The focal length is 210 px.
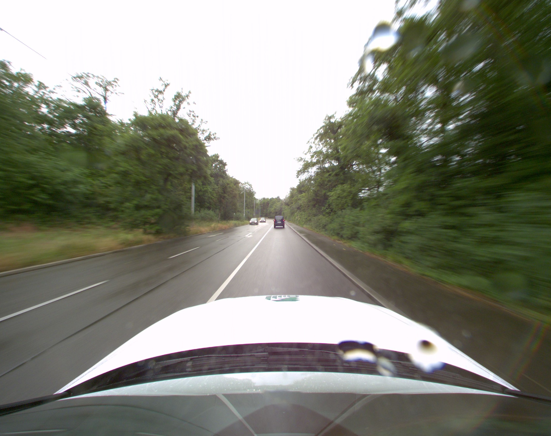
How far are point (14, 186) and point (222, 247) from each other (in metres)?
12.8

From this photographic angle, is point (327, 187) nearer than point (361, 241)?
No

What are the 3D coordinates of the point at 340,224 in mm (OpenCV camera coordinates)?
(4038, 513, 13577)

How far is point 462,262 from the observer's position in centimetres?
504

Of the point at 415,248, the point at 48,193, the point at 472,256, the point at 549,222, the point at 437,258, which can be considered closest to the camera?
the point at 549,222

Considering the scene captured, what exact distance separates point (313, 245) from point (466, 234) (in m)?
6.56

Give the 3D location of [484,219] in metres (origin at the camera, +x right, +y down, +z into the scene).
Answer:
(4.48, 0.06, 4.51)

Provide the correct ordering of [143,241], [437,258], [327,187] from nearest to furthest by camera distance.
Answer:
[437,258], [143,241], [327,187]

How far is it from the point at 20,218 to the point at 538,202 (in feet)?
70.6

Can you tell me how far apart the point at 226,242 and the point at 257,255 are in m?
5.41

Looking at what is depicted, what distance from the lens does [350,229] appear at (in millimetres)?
11415

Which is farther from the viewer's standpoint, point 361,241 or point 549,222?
point 361,241

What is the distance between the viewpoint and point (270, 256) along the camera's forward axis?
8298 millimetres

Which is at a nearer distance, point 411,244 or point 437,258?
point 437,258

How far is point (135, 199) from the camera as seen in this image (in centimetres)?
1237

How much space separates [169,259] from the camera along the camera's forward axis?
768cm

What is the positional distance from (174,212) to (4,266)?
9029mm

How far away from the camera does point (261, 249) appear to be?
10128 mm

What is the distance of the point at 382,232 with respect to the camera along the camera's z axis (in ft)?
27.0

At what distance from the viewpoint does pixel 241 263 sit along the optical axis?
22.8 feet

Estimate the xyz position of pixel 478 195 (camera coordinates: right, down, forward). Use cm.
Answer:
(455, -47, 471)

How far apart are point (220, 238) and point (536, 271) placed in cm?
1551

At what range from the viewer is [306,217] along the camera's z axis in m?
32.6
